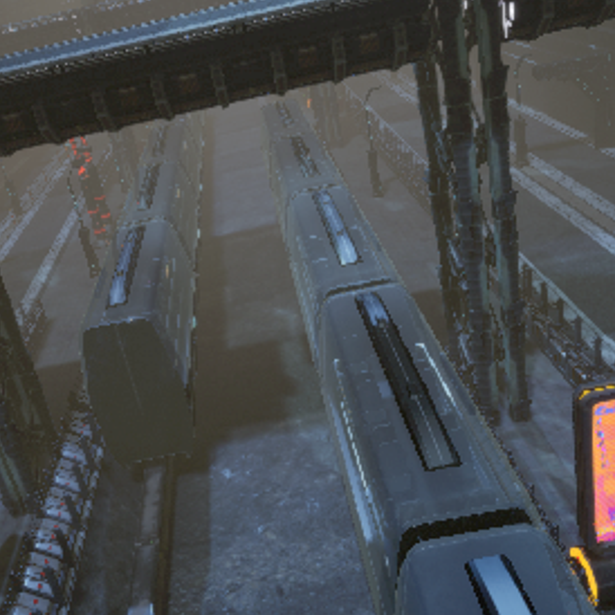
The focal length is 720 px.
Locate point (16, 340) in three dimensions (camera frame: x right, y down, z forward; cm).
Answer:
(-872, 92, 2069)

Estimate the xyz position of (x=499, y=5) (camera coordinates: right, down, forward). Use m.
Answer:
(4.21, -6.82, 16.08)

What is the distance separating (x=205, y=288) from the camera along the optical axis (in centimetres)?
3424

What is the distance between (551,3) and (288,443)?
14.5 metres

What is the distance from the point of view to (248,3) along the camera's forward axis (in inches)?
668

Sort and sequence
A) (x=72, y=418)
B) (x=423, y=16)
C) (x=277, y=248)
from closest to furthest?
(x=423, y=16), (x=72, y=418), (x=277, y=248)

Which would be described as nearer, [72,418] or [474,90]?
[72,418]

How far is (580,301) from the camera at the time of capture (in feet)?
84.6

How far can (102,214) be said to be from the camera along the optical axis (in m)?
40.5

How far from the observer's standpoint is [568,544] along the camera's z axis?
17097 mm

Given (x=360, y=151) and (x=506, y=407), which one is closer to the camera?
(x=506, y=407)

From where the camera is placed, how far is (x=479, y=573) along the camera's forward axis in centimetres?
1032

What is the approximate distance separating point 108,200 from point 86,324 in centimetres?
1787

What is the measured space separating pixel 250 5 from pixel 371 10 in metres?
3.16

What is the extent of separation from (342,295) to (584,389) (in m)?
6.55

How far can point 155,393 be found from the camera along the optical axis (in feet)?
67.9

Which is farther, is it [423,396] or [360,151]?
[360,151]

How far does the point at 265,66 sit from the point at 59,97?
15.6 feet

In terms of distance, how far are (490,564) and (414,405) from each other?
3524 mm

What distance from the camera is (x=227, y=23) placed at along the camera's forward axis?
1366 centimetres

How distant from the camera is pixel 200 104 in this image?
1567 cm

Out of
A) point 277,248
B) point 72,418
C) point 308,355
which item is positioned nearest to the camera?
point 72,418

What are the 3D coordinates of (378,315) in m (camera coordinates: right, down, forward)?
(1.46, 0.09, 16.31)
